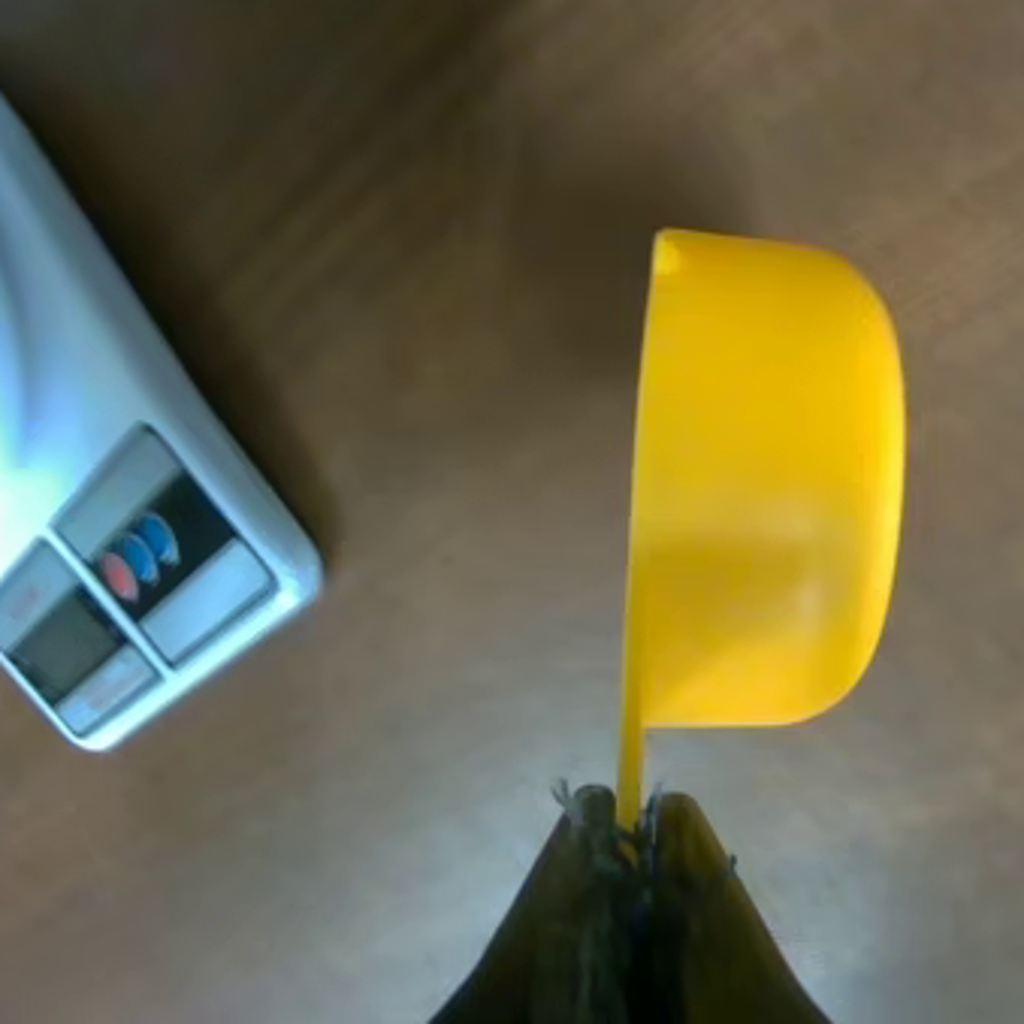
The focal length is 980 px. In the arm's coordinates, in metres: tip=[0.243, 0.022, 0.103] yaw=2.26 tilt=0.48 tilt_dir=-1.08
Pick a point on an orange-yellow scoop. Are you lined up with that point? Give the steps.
Orange-yellow scoop: pixel (765, 505)
Going straight down, the gripper lands at: (914, 487)
Error right in the picture ~ 0.002 m
Error up in the picture ~ 0.028 m
Picture right, in the arm's axes = (cos(yaw), sin(yaw)) = (cos(2.26), sin(2.26)) = (-0.636, 0.772)
Picture up, in the arm's axes = (-sin(yaw), cos(yaw)) = (-0.772, -0.636)
Move = error right * picture right + error up * picture up = 0.002 * (-0.636, 0.772) + 0.028 * (-0.772, -0.636) = (-0.023, -0.016) m
New position = tip + move = (0.243, 0.022) + (-0.023, -0.016) = (0.220, 0.006) m
Distance to move = sqrt((-0.023)**2 + (-0.016)**2) = 0.028 m
Lined up (within 0.02 m)? 0.028 >= 0.02, so no
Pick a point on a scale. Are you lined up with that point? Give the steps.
Scale: pixel (107, 539)
Going straight down, the gripper lands at: (914, 487)
Error right in the picture ~ -0.222 m
Error up in the picture ~ -0.046 m
Picture right, in the arm's axes = (cos(yaw), sin(yaw)) = (cos(2.26), sin(2.26)) = (-0.636, 0.772)
Picture up, in the arm's axes = (-sin(yaw), cos(yaw)) = (-0.772, -0.636)
Move = error right * picture right + error up * picture up = -0.222 * (-0.636, 0.772) + (-0.046) * (-0.772, -0.636) = (0.177, -0.142) m
New position = tip + move = (0.243, 0.022) + (0.177, -0.142) = (0.420, -0.120) m
Distance to move = sqrt(0.177**2 + (-0.142)**2) = 0.227 m
Lined up (within 0.02 m)? 0.227 >= 0.02, so no
